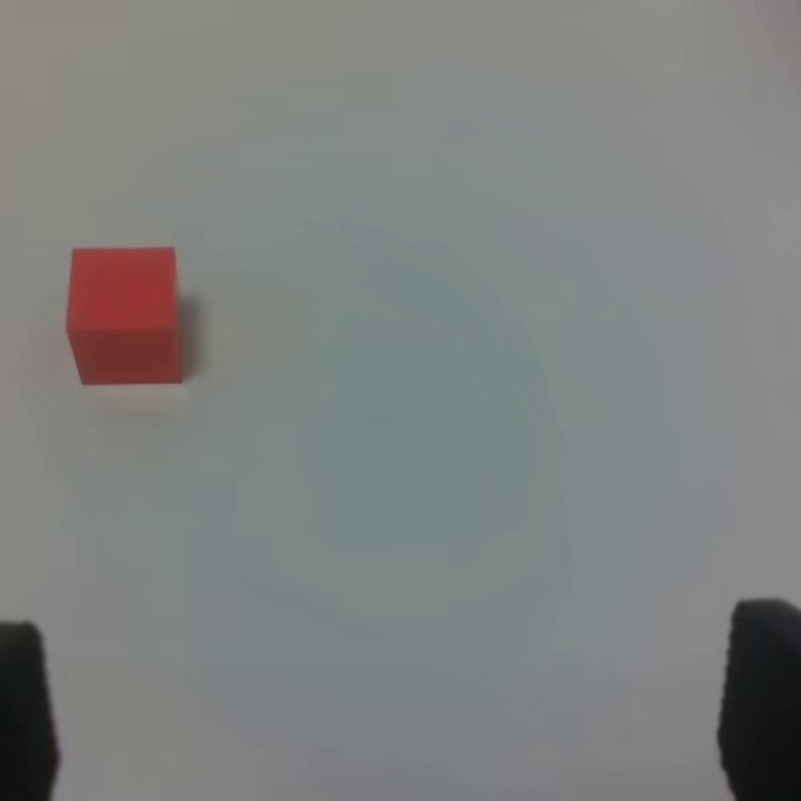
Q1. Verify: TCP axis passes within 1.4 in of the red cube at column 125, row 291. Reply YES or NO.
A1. NO

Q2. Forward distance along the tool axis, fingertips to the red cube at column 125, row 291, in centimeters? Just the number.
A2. 28

